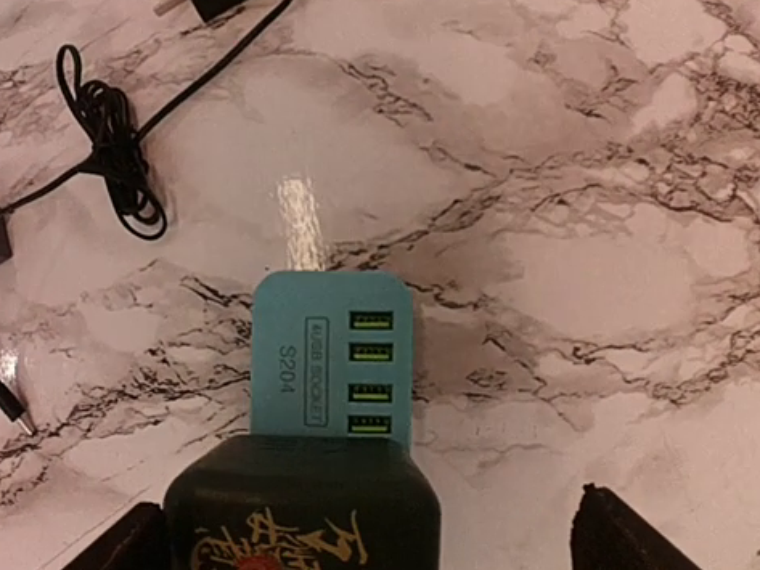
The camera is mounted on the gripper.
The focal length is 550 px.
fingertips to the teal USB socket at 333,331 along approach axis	7.6 centimetres
